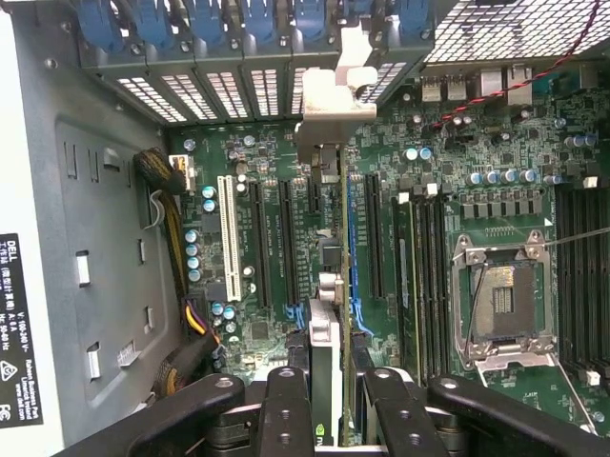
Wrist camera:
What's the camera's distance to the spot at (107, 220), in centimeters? 17.1
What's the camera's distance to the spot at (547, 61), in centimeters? 24.1
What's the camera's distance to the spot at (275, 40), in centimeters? 15.6
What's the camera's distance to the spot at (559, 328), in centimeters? 28.2
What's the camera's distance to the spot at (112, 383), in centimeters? 16.5
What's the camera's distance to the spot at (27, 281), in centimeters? 12.2
